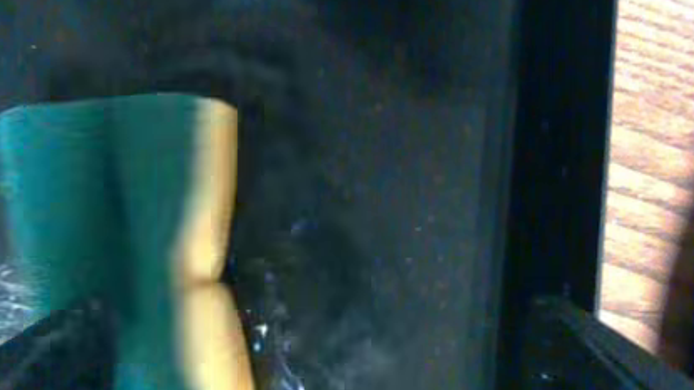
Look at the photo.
Question: lateral/vertical alignment correction for the green sponge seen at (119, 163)
Report lengths in centimetres. A rough figure will do.
Answer: left 4 and up 1

Question: In the approach direction, what's the distance between the fingertips and the green sponge (centimetres)? A rough figure will do. Just the number.
Answer: 4

